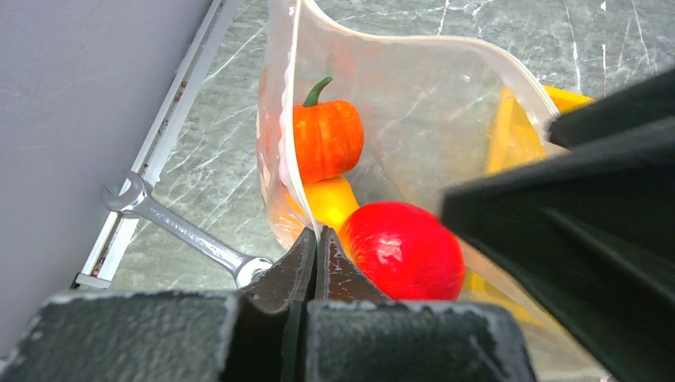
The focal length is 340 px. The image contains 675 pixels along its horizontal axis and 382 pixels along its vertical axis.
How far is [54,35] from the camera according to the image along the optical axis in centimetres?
29.6

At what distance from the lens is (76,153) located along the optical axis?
0.344m

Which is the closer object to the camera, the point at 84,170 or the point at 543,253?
the point at 543,253

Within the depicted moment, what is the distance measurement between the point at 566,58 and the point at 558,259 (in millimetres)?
494

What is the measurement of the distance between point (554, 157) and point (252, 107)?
0.386 meters

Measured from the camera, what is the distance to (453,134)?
412 millimetres

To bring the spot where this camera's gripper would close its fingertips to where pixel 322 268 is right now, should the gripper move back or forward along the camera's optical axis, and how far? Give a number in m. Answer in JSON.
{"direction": "back", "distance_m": 0.053}

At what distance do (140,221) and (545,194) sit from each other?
1.282 feet

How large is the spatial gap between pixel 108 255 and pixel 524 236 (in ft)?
1.361

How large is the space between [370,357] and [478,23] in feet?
1.781

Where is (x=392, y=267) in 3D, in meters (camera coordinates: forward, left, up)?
(0.178, -0.029, -0.039)

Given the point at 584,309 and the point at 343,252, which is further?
the point at 343,252

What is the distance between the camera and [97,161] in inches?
14.64

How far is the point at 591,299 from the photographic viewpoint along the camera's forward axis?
79mm

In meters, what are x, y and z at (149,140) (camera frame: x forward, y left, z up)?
(0.419, 0.230, 0.065)

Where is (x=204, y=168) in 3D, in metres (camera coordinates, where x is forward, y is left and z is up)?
(0.391, 0.151, 0.028)

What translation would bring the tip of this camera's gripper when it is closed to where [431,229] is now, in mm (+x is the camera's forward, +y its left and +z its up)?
(42, -59, -3)

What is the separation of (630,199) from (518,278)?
3.3 cm

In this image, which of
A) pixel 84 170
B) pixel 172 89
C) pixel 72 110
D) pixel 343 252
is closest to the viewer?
pixel 343 252

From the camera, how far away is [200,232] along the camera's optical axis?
362 mm

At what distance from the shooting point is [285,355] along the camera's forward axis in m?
0.053

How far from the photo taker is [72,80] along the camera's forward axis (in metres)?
0.321

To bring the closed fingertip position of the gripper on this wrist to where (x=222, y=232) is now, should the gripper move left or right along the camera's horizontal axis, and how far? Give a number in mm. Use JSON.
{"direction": "left", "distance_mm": 116}

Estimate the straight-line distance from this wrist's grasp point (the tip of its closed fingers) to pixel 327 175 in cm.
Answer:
9.9

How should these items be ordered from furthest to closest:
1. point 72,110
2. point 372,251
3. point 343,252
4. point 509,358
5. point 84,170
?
1. point 84,170
2. point 72,110
3. point 372,251
4. point 343,252
5. point 509,358

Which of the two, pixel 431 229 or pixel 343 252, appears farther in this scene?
pixel 431 229

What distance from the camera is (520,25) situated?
47.3 cm
